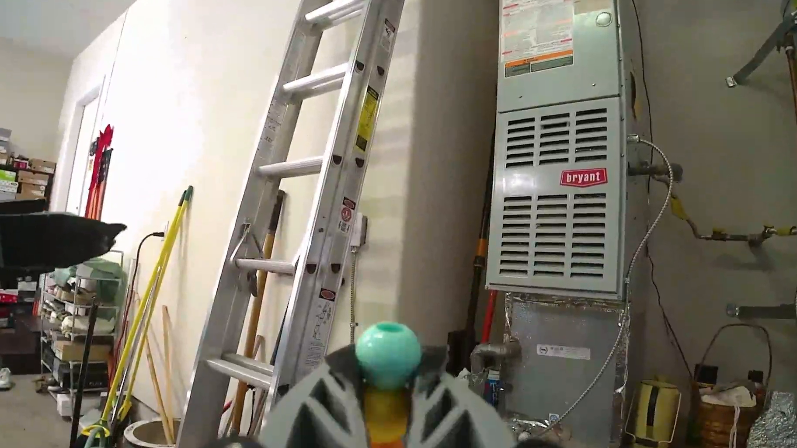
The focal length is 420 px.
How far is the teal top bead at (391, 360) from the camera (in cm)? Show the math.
Physical size ≈ 1.6 cm
Opposite edges: (378, 323), (401, 387)
Size in the image = √((401 − 378)² + (387 − 323)²) = 68 px
Distance = focal length × physical size / size in the image = 420 × 1.6 / 68 = 9.9 cm
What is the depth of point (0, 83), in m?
3.498
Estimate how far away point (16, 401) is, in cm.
232.5
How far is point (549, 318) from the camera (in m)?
1.231
